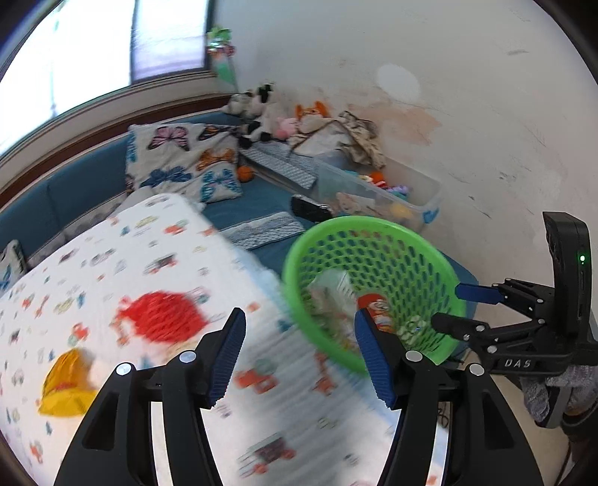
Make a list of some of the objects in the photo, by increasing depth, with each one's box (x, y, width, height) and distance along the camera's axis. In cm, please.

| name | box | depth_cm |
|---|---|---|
| red mesh scrubber | [116, 291, 92, 52] | 18.7 |
| red can | [358, 292, 37, 41] | 38.6 |
| yellow object | [390, 203, 23, 16] | 62.8 |
| clear plastic bin | [313, 152, 128, 81] | 74.6 |
| orange ball | [369, 171, 16, 13] | 85.7 |
| stuffed animal | [295, 101, 35, 19] | 94.3 |
| stuffed animal | [248, 83, 28, 35] | 96.3 |
| stuffed animal | [273, 117, 25, 23] | 99.8 |
| stuffed animal | [247, 116, 25, 26] | 104.0 |
| stuffed animal | [221, 90, 34, 28] | 105.4 |
| orange ball | [237, 165, 18, 18] | 111.0 |

